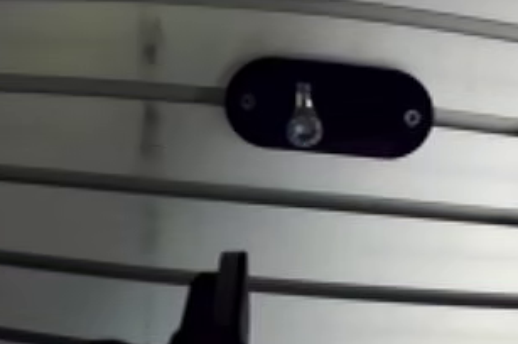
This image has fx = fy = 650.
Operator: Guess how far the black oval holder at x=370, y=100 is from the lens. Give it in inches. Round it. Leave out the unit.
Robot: 12
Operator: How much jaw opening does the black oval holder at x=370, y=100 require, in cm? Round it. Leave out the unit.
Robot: 5
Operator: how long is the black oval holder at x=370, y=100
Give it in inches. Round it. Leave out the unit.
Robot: 4
